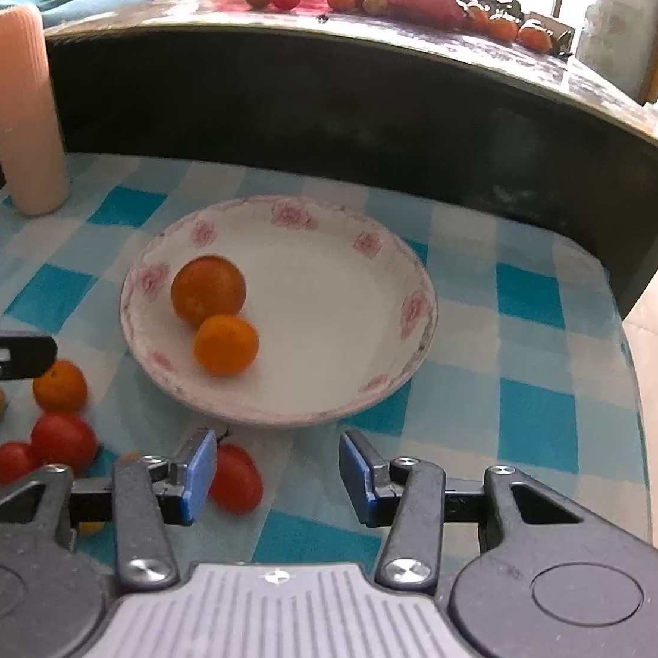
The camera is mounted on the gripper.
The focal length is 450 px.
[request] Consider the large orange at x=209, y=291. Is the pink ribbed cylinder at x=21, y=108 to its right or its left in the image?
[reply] Left
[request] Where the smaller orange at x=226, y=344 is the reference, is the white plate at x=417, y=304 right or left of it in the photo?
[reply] Right
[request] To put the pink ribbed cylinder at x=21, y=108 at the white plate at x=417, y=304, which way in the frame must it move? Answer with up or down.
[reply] Down
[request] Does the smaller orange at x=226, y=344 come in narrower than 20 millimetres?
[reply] No
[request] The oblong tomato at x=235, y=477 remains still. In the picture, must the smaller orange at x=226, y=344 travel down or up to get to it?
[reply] Down
